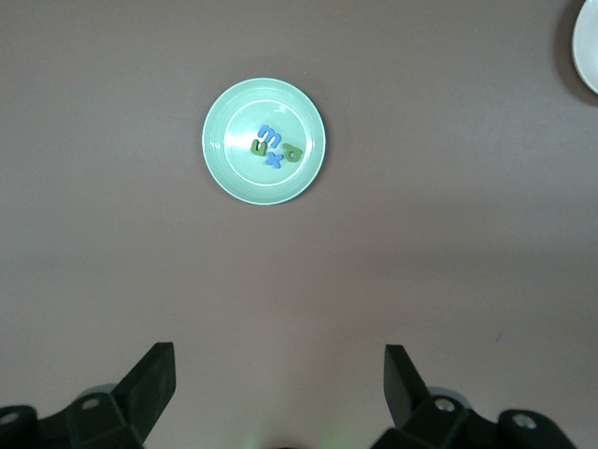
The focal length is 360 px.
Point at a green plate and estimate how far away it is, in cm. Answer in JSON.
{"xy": [264, 136], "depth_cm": 59.7}
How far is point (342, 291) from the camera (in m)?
0.642
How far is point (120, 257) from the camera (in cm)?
65.3
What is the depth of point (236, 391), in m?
0.688
